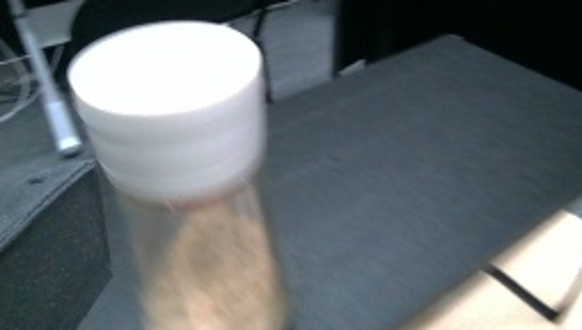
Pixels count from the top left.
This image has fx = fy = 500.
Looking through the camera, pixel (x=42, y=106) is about 242.4cm away.
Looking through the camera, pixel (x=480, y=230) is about 56.1cm away.
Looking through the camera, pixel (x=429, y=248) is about 54.2cm away.
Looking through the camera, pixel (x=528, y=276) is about 52.0cm away.
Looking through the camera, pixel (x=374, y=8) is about 166.5cm away.
